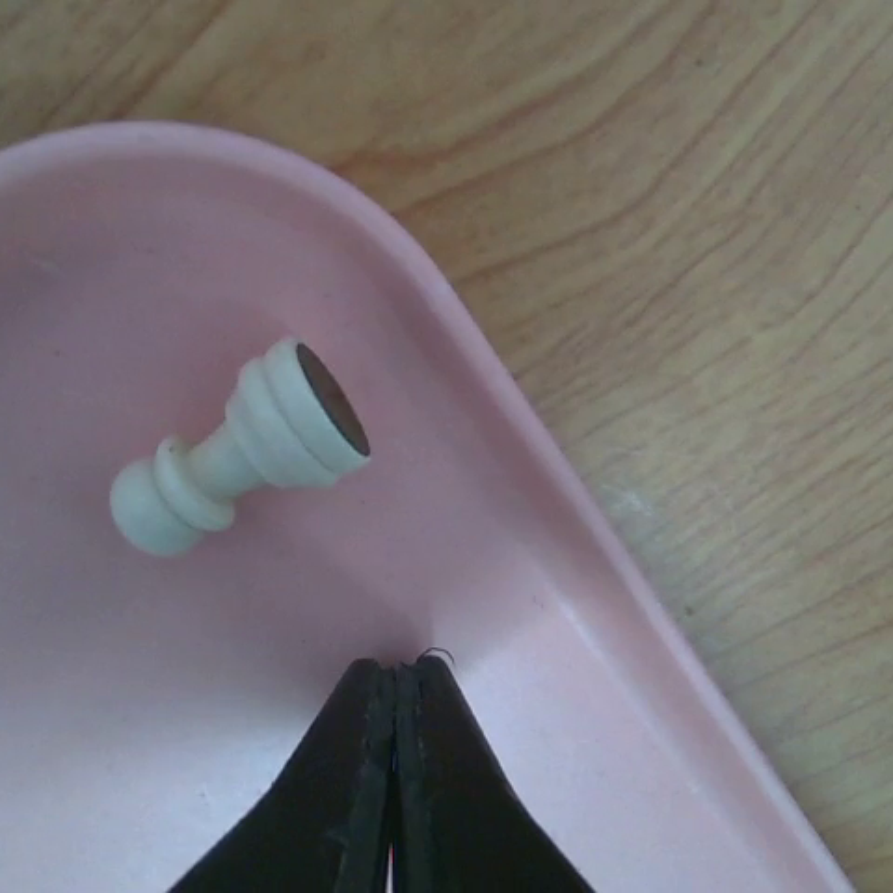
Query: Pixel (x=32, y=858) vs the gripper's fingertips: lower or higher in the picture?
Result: lower
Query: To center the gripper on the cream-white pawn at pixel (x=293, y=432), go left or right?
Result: left
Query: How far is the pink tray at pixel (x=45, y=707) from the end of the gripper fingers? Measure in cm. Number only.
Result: 4.6
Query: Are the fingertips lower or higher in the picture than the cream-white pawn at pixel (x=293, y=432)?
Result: lower
